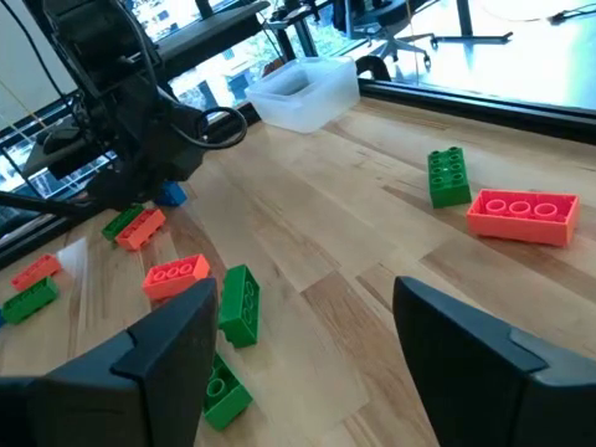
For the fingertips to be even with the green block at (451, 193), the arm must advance 239 mm.
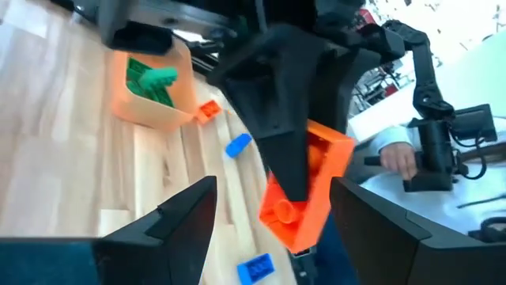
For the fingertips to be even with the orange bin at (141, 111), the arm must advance 292 mm.
